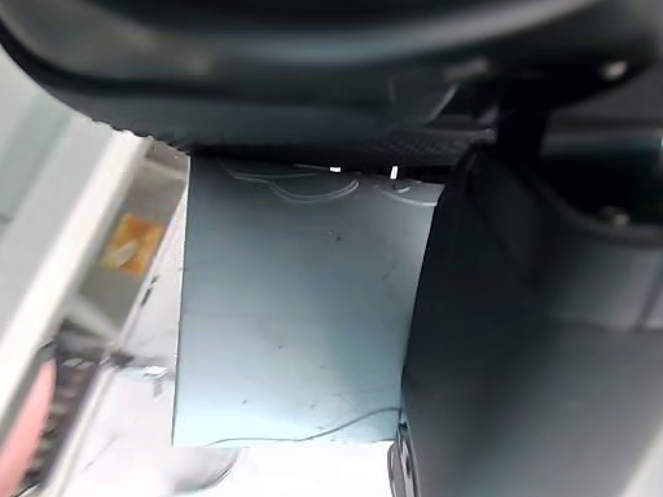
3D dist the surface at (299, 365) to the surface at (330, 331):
0.010 m
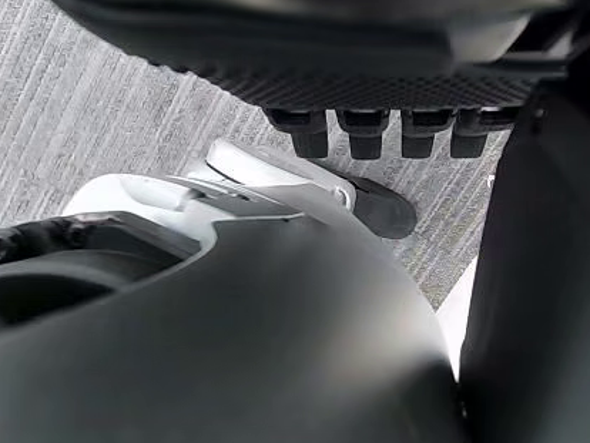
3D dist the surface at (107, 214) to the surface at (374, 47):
0.194 m
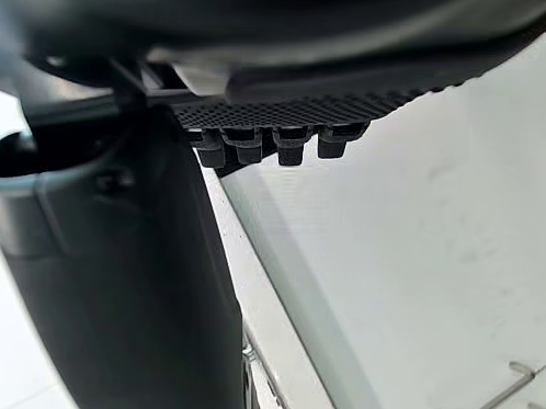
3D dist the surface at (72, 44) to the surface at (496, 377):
0.554 m
